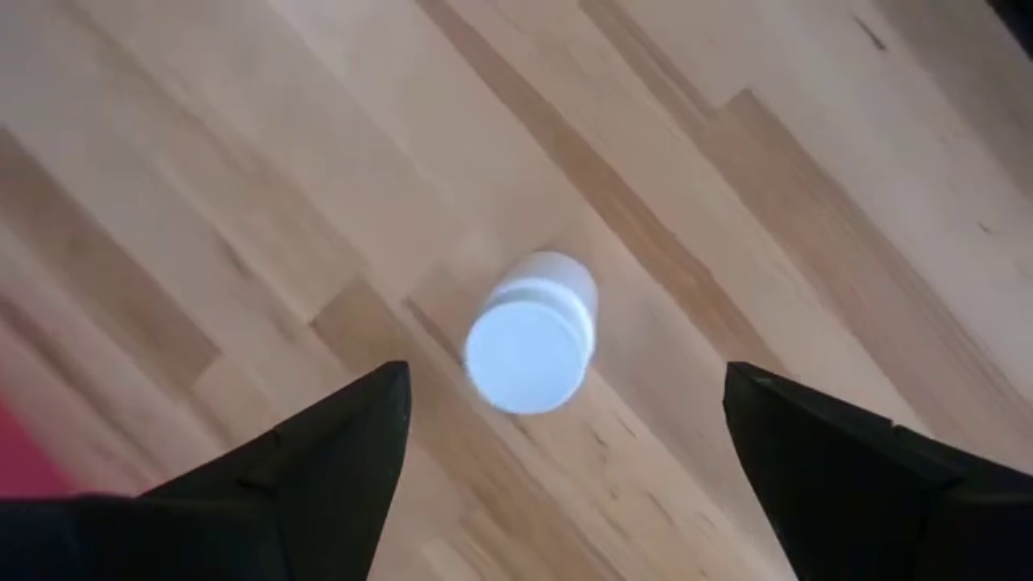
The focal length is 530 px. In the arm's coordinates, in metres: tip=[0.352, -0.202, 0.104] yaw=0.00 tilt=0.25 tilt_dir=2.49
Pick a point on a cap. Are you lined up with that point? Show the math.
Cap: at (562, 383)
Going straight down, the gripper lands at: (594, 319)
Offset right in the picture ≈ -0.008 m
Offset up in the picture ≈ -0.016 m
Picture right, in the arm's axes = (cos(yaw), sin(yaw)) = (cos(0.00), sin(0.00)) = (1.000, 0.000)
Picture up, in the arm's axes = (-sin(yaw), cos(yaw)) = (0.000, 1.000)
Move = offset right × picture right + offset up × picture up = -0.008 × (1.000, 0.000) + (-0.016) × (0.000, 1.000) = (-0.008, -0.016) m
Target = tip + move = (0.352, -0.202) + (-0.008, -0.016) = (0.344, -0.218) m
Length of the move = √((-0.008)² + (-0.016)²) = 0.018 m
Lined up (within 0.02 m)? 0.018 < 0.02, so yes
